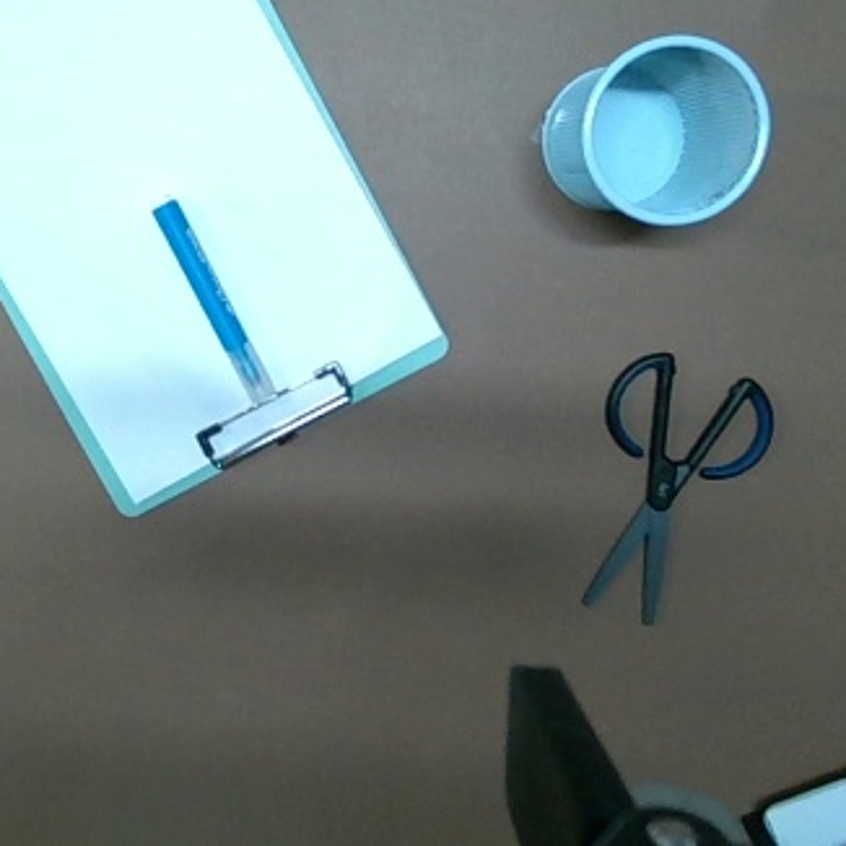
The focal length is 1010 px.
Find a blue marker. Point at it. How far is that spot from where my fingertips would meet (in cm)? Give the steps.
Where the fingertips would meet: at (223, 691), depth ≈ 16.4 cm
Blue marker: at (188, 250), depth ≈ 57.5 cm
Ahead = object depth − fingertip depth = 57.5 − 16.4 = 41.1 cm
Right of the fingertips ≈ -4.7 cm
Down from the fingertips ≈ -10.3 cm
Total distance = √(ahead² + right² + down²) = √(41.1² + (-4.7)² + (-10.3)²) = 42.6 cm
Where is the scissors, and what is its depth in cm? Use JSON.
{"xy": [665, 476], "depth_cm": 59.0}
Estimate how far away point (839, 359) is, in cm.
58.3
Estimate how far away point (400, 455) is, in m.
0.599
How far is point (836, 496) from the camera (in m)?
0.592
